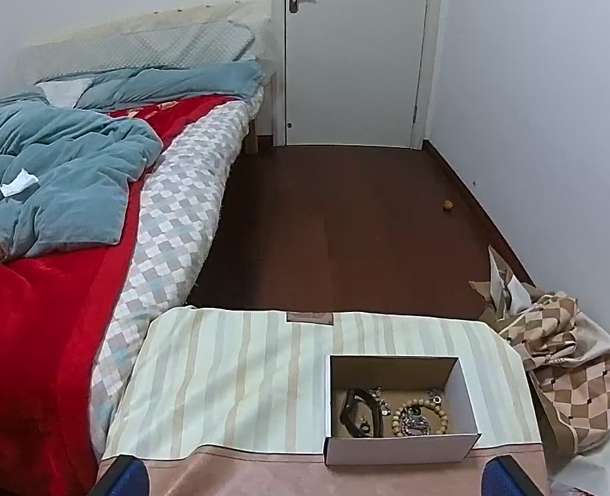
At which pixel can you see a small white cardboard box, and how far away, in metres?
(400, 448), 0.408 metres

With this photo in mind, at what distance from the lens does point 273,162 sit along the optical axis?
2291 millimetres

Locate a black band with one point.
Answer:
(358, 410)

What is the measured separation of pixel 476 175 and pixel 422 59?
87.0 cm

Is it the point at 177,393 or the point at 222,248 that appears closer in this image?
the point at 177,393

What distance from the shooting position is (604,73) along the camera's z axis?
86.4 centimetres

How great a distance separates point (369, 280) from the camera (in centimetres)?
144.9

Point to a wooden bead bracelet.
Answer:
(420, 418)

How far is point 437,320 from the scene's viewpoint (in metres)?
0.640

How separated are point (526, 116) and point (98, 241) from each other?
144.2 centimetres

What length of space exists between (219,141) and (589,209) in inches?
45.71

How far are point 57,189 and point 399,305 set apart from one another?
107.4 centimetres

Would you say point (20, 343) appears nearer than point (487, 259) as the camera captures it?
Yes

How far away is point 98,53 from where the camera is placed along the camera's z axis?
196.8 centimetres

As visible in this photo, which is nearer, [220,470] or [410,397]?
[220,470]

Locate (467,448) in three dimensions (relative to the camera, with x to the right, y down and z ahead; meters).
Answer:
(0.193, 0.227, 0.412)

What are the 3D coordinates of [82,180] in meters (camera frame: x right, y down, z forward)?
(-0.477, -0.169, 0.794)

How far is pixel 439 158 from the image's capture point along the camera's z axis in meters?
2.297

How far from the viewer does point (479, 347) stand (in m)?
0.587

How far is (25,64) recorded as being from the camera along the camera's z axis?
193.8cm
